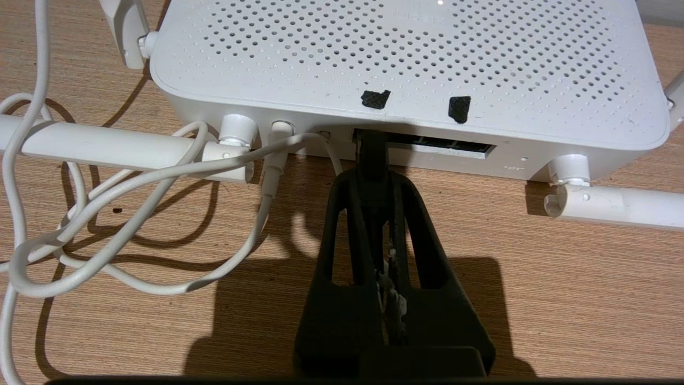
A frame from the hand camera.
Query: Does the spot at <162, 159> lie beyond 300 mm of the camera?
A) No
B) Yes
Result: A)
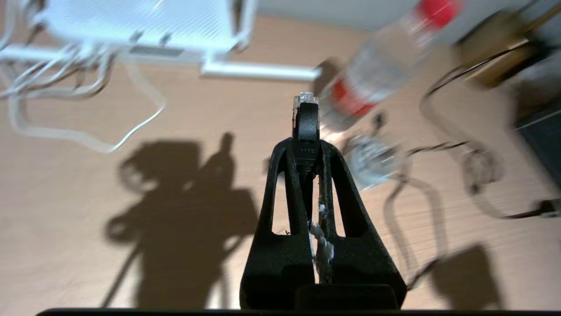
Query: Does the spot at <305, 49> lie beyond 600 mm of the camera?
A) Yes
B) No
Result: B)
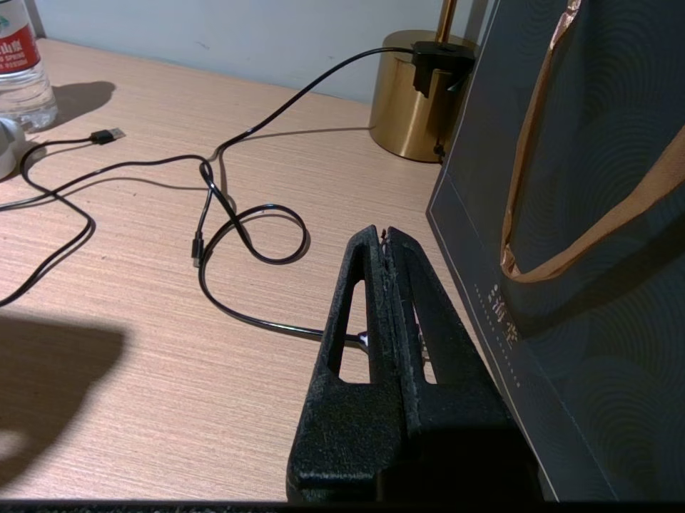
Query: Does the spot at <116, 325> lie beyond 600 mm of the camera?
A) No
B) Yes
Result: A)
